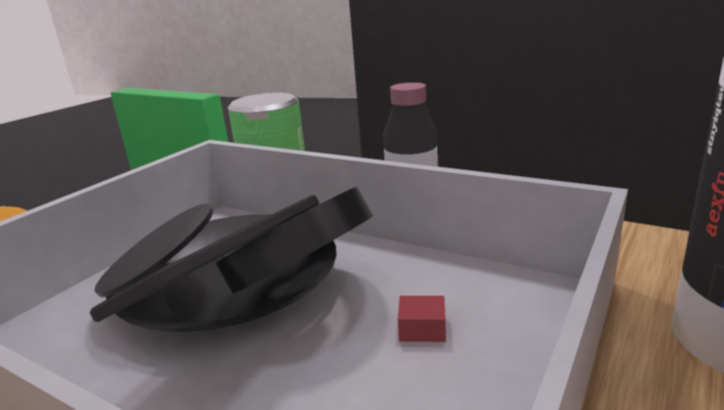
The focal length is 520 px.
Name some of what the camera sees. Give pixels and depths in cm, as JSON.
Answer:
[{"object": "coaster", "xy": [154, 250], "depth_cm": 37.3}, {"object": "block", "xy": [422, 319], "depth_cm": 33.0}, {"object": "phone", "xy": [197, 260], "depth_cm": 25.7}]

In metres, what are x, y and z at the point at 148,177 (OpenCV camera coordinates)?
(-0.198, -0.026, 0.484)

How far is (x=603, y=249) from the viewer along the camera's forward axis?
0.285 meters

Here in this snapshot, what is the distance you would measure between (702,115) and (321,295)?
0.578 metres

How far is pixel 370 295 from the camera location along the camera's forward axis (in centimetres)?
38.9

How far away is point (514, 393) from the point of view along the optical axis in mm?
290

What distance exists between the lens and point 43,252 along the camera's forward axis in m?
0.411

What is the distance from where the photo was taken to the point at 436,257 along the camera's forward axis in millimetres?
433

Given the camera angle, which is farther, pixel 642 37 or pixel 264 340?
pixel 642 37

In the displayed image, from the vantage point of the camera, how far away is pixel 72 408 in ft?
0.675

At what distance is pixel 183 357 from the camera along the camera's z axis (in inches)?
13.39

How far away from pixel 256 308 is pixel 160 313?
0.225ft

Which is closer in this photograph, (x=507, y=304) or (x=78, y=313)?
(x=507, y=304)

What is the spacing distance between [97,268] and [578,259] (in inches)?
15.59

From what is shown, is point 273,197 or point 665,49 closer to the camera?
point 273,197

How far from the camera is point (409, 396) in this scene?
0.964 feet

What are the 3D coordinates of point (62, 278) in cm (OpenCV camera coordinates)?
(-24.6, 6.1, 42.7)

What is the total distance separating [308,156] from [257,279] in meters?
0.180
